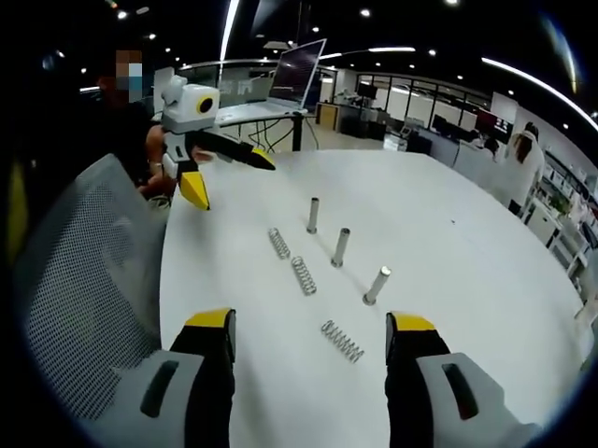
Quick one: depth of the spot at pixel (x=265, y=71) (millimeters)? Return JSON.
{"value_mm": 4178}
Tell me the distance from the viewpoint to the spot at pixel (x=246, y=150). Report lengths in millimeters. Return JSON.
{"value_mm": 269}
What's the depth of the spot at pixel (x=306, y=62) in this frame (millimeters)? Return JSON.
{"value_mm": 437}
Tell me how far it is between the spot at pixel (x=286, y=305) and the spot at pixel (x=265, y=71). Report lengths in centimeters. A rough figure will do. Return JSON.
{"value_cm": 608}
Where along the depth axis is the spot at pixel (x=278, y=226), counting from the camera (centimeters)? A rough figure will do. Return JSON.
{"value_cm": 32}
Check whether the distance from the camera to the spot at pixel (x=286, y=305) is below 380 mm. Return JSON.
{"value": true}
